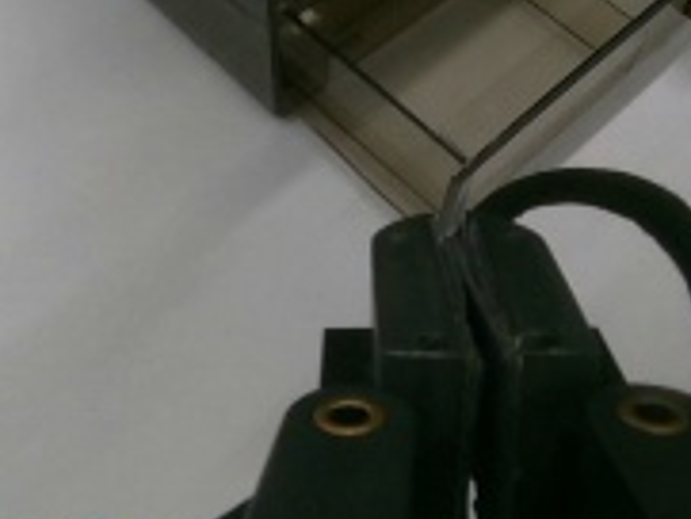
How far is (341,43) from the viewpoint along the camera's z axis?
8.94 inches

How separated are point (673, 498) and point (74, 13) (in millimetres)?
222

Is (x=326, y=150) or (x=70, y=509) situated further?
(x=326, y=150)

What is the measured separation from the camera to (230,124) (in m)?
0.22

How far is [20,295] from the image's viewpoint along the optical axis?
0.20 metres

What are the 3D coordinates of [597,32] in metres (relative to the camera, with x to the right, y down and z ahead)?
(0.074, -0.067, 0.240)

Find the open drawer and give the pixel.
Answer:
(547, 47)

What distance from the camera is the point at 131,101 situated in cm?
22.5

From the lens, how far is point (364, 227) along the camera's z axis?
8.29 inches

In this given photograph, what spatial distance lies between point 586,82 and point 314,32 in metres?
0.07

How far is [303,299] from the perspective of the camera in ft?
0.66

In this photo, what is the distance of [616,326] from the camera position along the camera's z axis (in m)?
0.20

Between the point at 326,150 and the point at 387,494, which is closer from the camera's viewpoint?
the point at 387,494

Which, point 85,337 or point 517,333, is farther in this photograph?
point 85,337

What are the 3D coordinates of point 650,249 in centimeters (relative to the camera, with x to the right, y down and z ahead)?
(7.8, -0.3, 21.1)

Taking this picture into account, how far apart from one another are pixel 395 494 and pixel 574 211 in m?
0.17

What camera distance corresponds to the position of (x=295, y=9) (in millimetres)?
192
